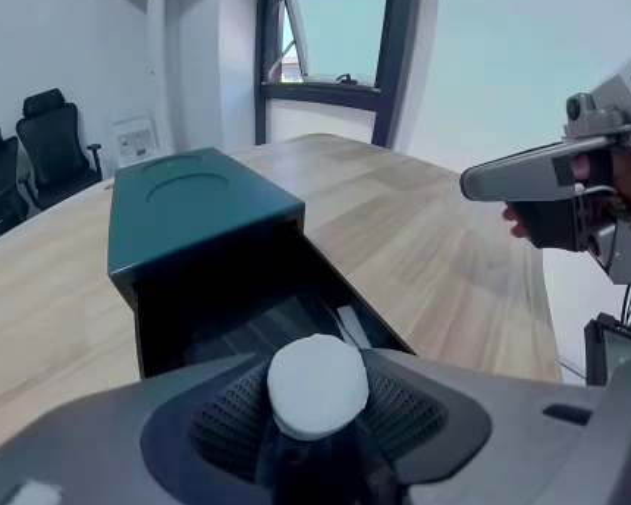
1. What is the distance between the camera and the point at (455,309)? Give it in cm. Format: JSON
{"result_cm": 19.1}
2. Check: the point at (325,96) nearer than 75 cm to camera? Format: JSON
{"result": false}
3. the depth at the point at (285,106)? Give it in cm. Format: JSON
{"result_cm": 127.1}
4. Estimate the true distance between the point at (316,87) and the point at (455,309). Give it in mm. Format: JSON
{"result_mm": 1253}
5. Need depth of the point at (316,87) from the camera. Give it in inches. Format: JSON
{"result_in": 39.9}
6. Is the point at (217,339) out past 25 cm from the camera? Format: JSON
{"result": false}
